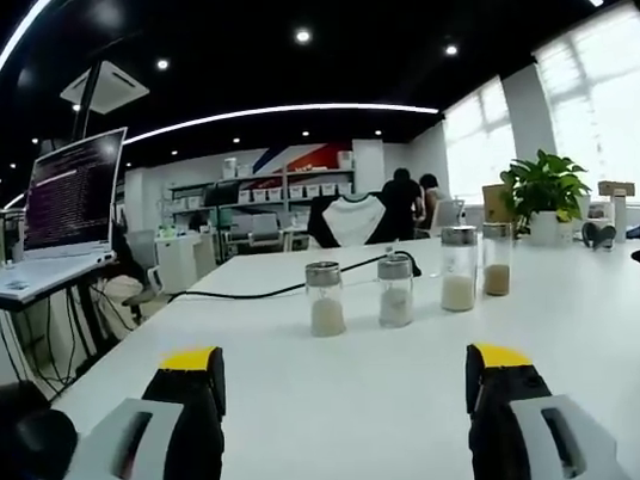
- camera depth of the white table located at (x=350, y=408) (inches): 6.7
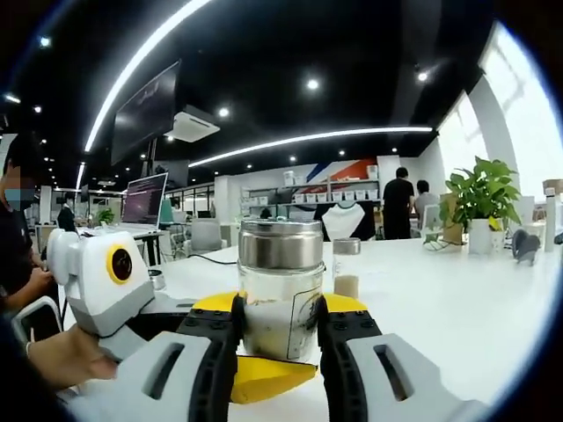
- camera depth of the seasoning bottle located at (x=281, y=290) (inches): 3.3
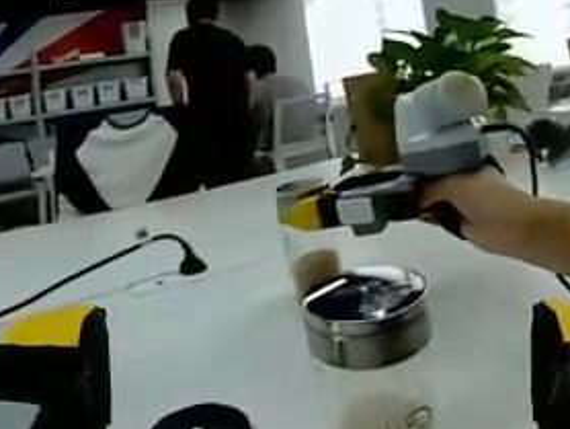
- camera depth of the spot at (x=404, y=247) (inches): 21.4
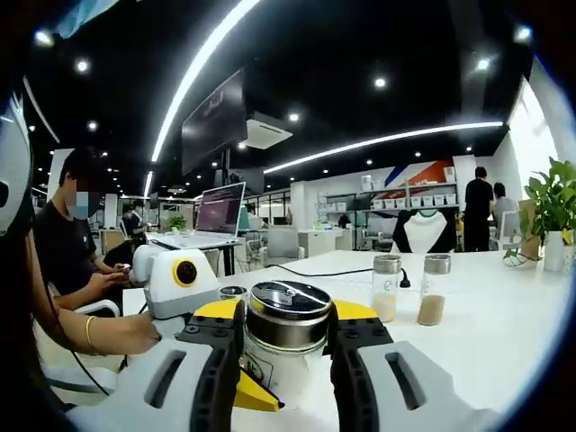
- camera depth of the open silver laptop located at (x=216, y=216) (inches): 33.0
